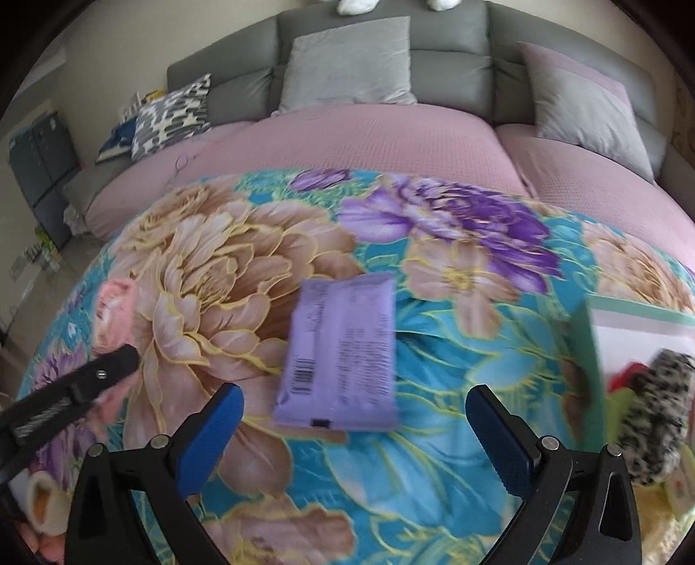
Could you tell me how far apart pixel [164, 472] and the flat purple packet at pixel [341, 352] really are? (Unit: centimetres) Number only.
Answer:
9.9
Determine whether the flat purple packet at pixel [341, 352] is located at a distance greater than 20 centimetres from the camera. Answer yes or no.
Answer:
No
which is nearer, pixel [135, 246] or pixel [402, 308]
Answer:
pixel [402, 308]
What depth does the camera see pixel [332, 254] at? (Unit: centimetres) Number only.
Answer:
20.4
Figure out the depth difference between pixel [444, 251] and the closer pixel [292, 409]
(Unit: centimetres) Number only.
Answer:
6.9
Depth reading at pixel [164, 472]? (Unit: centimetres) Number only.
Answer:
4.8
